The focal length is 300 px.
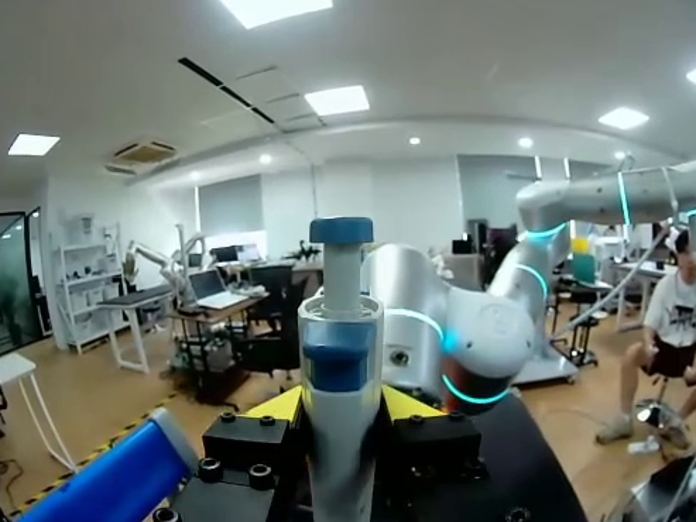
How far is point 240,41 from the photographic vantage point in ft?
5.219

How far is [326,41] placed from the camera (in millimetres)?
1775

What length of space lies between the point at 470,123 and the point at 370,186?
225.6 centimetres

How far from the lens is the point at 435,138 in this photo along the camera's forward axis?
13.388 ft

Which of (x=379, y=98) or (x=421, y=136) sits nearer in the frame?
(x=379, y=98)

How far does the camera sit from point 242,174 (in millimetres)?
5228

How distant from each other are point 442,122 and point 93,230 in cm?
523.7

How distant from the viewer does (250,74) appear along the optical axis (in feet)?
6.834

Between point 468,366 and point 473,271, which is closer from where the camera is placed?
point 468,366

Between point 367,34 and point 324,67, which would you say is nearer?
point 367,34

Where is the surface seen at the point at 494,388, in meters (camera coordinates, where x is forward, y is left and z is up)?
(0.280, -0.162, -0.138)

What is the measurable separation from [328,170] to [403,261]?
5.220m

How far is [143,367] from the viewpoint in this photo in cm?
237.4

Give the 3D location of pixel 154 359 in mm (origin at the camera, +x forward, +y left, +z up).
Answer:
(2755, 2189, -1089)

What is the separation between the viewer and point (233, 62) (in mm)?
1853

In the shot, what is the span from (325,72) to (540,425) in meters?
3.127

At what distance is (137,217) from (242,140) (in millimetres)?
2548

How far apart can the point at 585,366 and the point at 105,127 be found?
5.189 metres

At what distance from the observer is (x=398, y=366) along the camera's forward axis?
242 millimetres

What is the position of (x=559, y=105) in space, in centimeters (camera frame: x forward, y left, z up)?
(248.9, -246.2, 184.8)

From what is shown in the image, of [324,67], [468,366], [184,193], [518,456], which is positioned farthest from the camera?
[184,193]

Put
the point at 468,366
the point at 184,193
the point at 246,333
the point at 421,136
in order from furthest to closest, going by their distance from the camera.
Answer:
1. the point at 184,193
2. the point at 421,136
3. the point at 246,333
4. the point at 468,366

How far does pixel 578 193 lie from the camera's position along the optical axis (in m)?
0.440
